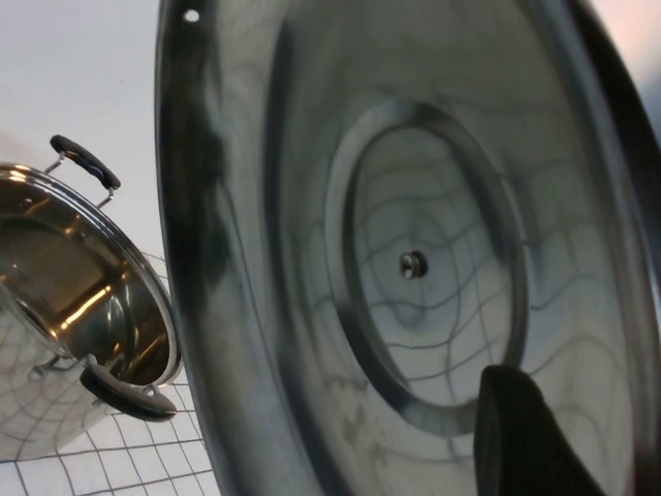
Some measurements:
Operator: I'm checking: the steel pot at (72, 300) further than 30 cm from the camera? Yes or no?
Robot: Yes
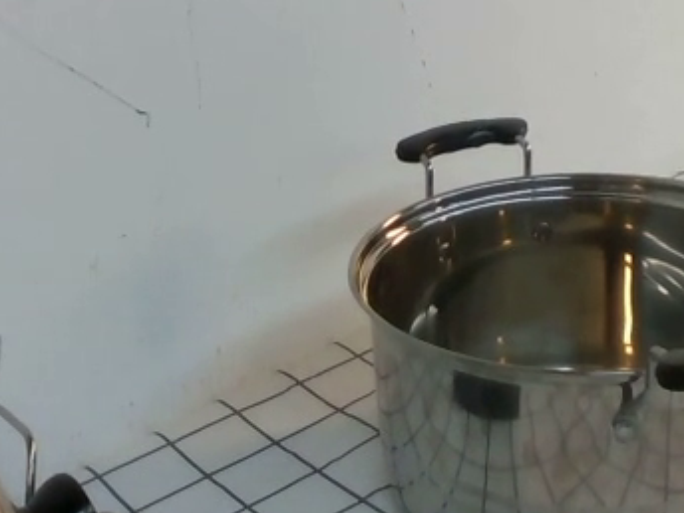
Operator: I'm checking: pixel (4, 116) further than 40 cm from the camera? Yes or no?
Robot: Yes
